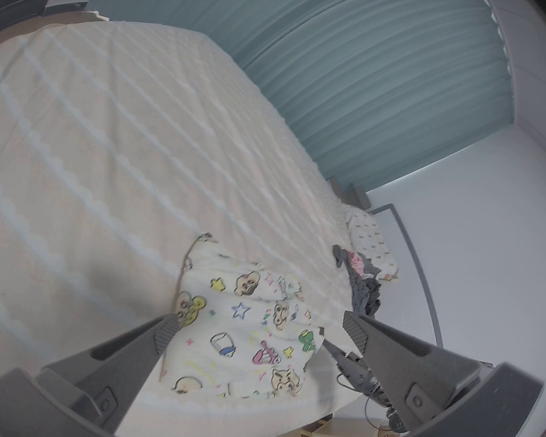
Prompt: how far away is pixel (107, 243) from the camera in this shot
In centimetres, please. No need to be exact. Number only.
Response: 14

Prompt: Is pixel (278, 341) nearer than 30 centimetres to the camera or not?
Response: yes

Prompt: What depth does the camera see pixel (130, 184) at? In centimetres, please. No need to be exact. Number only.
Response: 19

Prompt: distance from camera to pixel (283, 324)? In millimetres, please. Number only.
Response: 250

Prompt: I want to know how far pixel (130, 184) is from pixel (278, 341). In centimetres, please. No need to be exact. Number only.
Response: 30

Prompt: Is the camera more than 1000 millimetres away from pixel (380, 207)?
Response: yes

